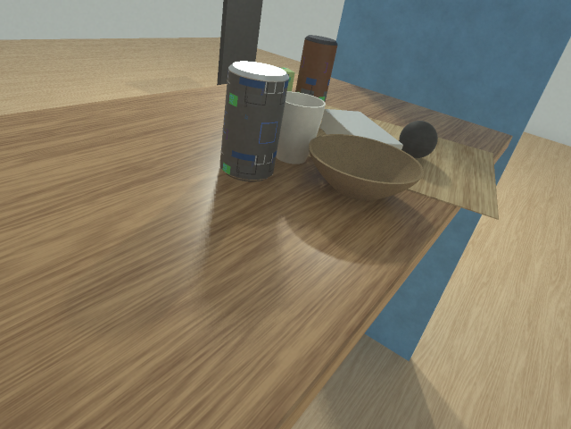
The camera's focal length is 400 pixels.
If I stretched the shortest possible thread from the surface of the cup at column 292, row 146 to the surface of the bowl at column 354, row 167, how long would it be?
0.6 cm
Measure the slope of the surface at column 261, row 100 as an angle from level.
90°
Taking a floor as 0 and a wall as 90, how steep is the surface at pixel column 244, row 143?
90°
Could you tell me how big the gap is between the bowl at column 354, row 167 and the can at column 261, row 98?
3.6 cm
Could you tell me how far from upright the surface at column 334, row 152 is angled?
41°
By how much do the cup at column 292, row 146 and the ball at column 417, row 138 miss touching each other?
15.4 cm
